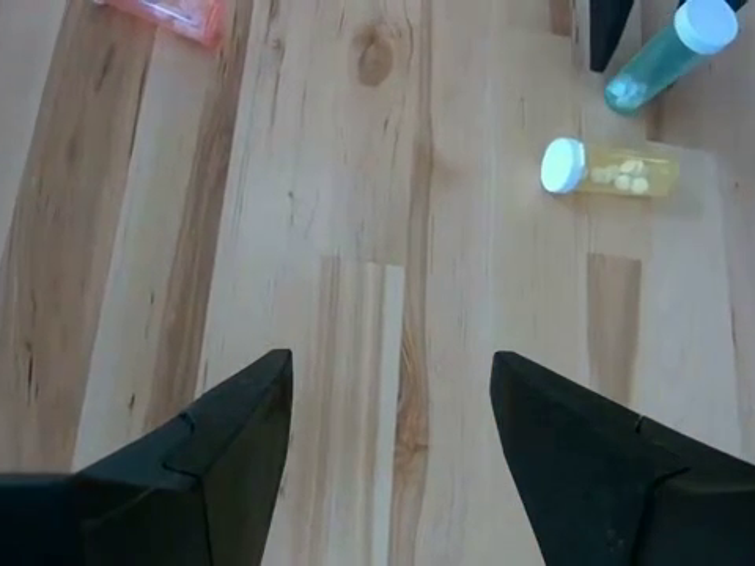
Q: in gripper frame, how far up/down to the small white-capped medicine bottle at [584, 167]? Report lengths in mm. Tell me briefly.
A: Move the gripper 27 millimeters up.
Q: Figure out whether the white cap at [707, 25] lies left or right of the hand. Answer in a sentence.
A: Aligning the TCP with the white cap at [707, 25] requires a shift to the right.
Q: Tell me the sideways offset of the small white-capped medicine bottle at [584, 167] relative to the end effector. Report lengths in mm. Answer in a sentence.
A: I need to move sideways to line up with the small white-capped medicine bottle at [584, 167], and the move is 98 millimeters right.
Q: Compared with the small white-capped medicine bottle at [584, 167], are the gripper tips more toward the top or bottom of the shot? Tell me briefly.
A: The gripper tips are closer to the bottom edge than the small white-capped medicine bottle at [584, 167].
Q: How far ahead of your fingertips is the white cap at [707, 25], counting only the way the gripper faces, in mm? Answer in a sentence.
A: Measured along the approach axis, the fingertips are short of the white cap at [707, 25] by 152 millimeters.
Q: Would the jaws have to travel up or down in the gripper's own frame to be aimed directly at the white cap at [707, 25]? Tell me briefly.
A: Go up.
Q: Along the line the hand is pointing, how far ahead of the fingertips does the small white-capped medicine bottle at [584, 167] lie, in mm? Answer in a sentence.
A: The approach depth from the fingertips to the small white-capped medicine bottle at [584, 167] is about 150 millimeters.
